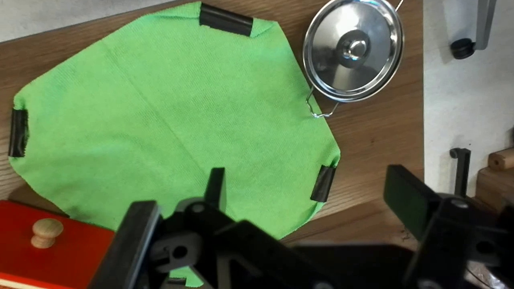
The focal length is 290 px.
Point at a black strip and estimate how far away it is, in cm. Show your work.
Pixel: (220, 19)
Endpoints: (200, 13), (252, 27)
Size in pixels = √((252 − 200)² + (27 − 13)²) = 54 px
Physical size ≈ 5.2 cm
Depth = focal length × physical size / size in pixels = 290 × 5.2 / 54 = 27.9 cm
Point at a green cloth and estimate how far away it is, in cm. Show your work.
Pixel: (174, 101)
Endpoints: (14, 108), (326, 124)
Size in pixels = √((326 − 14)² + (124 − 108)²) = 312 px
Physical size ≈ 31.8 cm
Depth = focal length × physical size / size in pixels = 290 × 31.8 / 312 = 29.6 cm
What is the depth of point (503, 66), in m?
1.219
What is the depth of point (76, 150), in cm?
30.5
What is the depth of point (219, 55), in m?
0.300
